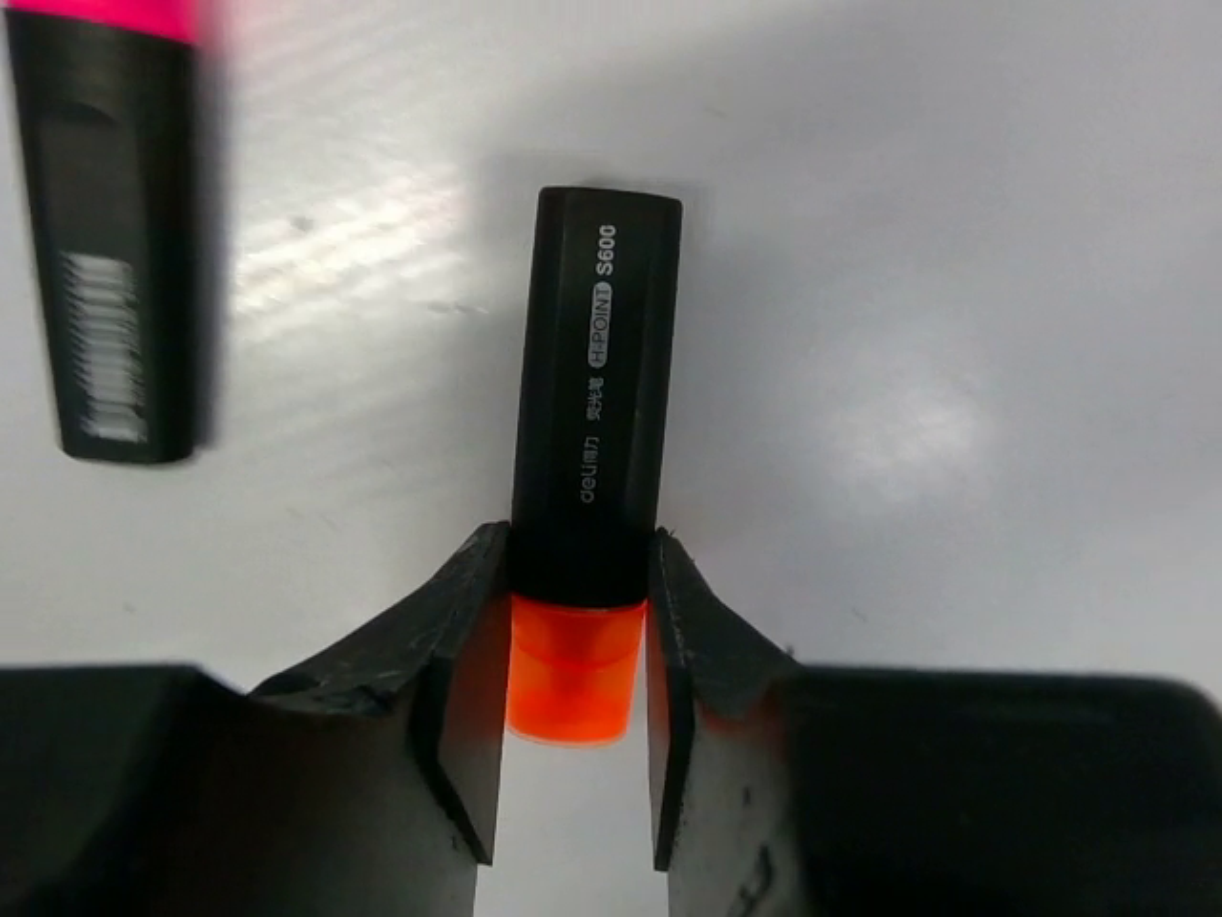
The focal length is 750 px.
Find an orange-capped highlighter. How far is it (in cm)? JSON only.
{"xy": [604, 276], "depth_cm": 12.5}
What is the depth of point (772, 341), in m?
0.15
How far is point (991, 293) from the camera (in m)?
0.15
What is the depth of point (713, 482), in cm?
16.0
